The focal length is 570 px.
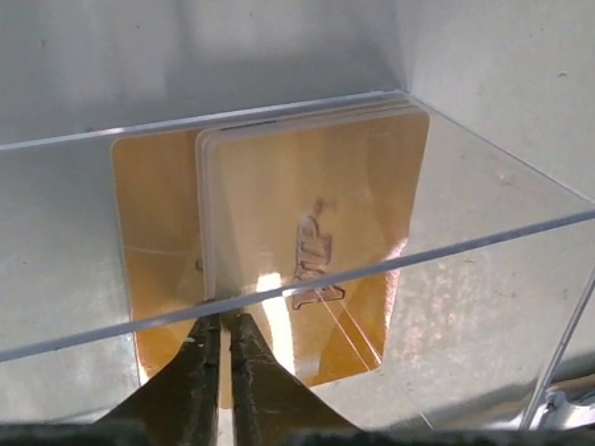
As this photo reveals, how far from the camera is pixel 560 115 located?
17.1 cm

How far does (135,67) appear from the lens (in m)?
0.115

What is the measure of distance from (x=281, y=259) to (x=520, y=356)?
137 millimetres

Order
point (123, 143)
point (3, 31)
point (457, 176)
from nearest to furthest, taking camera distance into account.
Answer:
1. point (3, 31)
2. point (123, 143)
3. point (457, 176)

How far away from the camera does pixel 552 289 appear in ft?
0.719

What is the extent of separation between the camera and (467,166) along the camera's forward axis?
166 millimetres

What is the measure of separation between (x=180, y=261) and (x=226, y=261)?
0.012 metres

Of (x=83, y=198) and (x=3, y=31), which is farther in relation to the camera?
(x=83, y=198)

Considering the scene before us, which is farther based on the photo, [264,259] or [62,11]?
[264,259]

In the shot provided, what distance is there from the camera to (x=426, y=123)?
0.488 feet

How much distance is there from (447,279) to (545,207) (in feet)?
0.124

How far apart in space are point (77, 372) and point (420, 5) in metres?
0.128

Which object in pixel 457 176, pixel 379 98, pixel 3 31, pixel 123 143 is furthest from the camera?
pixel 457 176

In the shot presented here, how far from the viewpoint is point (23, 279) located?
0.129m

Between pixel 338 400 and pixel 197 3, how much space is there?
14.5cm

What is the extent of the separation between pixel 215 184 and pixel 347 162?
0.033 meters

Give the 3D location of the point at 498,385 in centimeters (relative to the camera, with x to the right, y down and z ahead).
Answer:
(8.3, 6.8, 24.3)

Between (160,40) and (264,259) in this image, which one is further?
(264,259)

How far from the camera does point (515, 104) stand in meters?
0.162

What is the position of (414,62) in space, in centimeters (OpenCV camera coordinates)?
(2.8, -3.8, 14.2)

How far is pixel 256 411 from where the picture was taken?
8.1 cm

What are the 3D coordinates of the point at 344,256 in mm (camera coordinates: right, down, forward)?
(12, 9, 154)

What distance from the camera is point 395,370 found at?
0.208 meters
